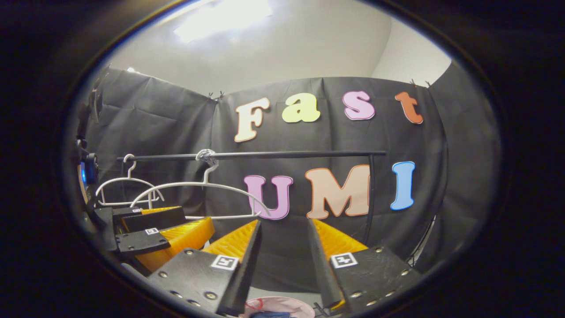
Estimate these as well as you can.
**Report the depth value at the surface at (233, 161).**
88.8 centimetres

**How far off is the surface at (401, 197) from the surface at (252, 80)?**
144.1 centimetres

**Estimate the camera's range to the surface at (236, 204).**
81.4 centimetres

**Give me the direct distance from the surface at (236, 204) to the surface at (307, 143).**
59.9 centimetres

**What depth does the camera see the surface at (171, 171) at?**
64.1 centimetres

